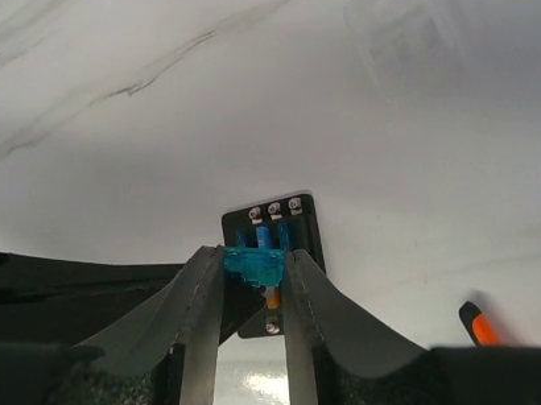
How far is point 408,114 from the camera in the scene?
0.981 ft

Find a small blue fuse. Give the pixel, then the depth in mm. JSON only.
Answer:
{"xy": [256, 265], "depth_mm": 143}

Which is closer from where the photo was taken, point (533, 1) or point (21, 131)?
point (533, 1)

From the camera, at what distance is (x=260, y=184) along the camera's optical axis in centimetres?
35.0

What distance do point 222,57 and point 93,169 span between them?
6.20 inches

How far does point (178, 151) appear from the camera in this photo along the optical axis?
1.282 feet

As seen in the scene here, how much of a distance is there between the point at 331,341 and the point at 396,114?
0.242m

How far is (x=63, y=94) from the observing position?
18.60 inches

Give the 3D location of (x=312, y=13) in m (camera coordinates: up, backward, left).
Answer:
(0.123, -0.336, -0.027)

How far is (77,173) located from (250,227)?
199mm

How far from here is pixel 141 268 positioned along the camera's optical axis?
15.8 cm

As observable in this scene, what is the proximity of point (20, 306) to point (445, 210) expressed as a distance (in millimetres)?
219

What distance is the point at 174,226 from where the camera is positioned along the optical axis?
388 millimetres

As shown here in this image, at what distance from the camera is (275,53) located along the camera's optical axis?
0.349 m

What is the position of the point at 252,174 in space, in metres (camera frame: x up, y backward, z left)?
(0.019, -0.354, 0.012)

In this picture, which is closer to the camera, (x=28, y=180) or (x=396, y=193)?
(x=396, y=193)

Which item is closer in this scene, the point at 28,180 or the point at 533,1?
the point at 533,1

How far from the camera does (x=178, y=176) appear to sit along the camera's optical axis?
0.389 metres
